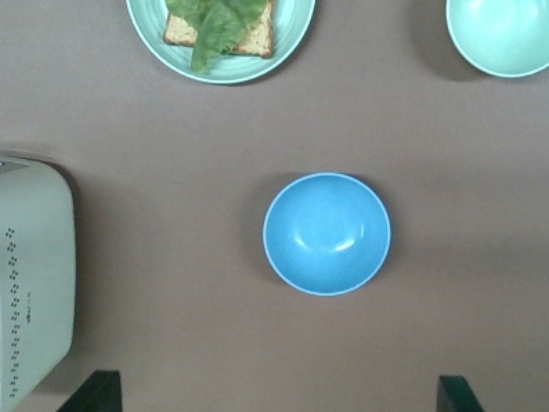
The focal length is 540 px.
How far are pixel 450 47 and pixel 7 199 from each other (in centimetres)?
47.1

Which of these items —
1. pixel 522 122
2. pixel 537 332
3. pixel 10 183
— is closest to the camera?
pixel 10 183

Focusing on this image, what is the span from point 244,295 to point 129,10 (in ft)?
1.119

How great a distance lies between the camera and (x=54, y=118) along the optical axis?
2.045 feet

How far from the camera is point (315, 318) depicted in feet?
2.120

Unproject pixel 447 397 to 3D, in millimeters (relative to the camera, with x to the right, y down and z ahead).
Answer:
(45, 50, 136)

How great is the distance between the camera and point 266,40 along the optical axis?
0.564 metres

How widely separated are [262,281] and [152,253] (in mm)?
133

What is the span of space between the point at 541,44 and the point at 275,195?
0.328 m

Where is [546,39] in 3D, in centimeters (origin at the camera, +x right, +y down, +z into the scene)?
(28.2, -17.3, 53.1)

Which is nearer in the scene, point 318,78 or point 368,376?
point 318,78

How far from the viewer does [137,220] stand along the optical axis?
640 mm

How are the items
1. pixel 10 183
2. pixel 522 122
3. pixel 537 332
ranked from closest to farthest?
pixel 10 183 → pixel 522 122 → pixel 537 332

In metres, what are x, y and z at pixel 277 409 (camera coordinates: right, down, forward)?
(0.004, 0.255, 0.673)

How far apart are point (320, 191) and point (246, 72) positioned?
15.3 cm

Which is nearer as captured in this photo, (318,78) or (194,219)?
(318,78)

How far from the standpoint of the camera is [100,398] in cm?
14.0

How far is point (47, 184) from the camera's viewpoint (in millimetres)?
587

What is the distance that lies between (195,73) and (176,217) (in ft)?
0.550

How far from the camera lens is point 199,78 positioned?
1.899 feet

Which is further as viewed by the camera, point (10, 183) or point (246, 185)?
point (246, 185)

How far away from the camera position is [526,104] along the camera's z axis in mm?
574

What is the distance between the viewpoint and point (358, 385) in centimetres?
65.7
